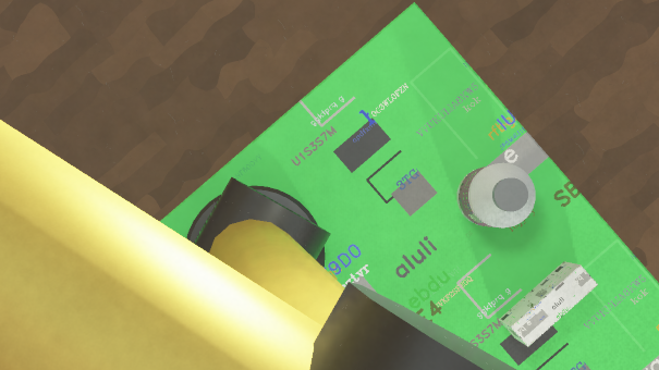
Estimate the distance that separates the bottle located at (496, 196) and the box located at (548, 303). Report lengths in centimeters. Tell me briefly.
They're about 13.8 cm apart.
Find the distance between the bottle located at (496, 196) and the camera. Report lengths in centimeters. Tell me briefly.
Maybe 94.9 cm.
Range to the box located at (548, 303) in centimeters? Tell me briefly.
That's 101.9 cm.
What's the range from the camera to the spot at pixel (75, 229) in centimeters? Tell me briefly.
The depth is 29.7 cm.
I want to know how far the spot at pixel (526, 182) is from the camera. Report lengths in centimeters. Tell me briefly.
It's roughly 98.2 cm from the lens.
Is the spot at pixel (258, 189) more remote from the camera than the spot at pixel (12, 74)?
no
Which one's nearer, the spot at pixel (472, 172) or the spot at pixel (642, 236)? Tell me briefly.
The spot at pixel (472, 172), it seems.
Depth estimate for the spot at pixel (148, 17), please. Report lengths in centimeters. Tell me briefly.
It's 202.1 cm away.
